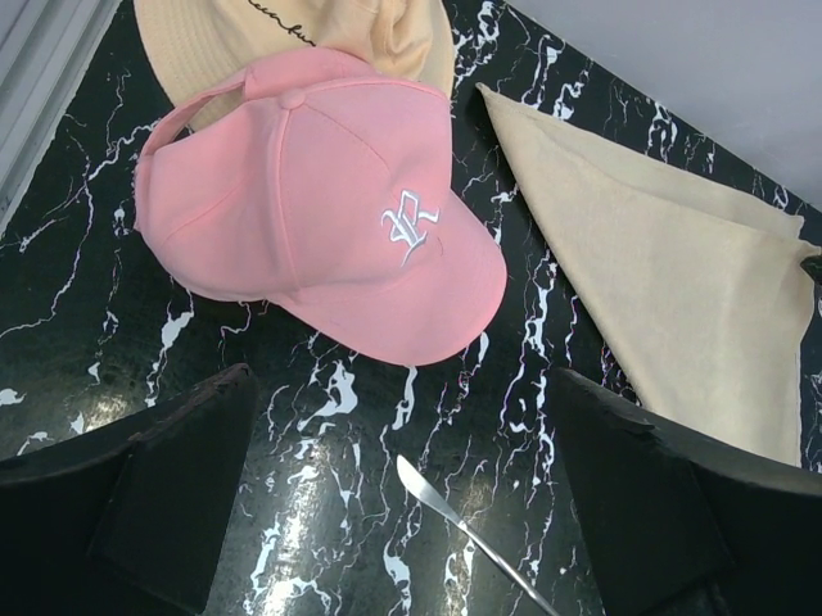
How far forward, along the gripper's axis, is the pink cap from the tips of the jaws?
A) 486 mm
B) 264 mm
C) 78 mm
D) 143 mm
D)
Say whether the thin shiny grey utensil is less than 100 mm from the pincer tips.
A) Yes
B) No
B)
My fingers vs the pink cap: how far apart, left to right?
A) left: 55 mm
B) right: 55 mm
A)
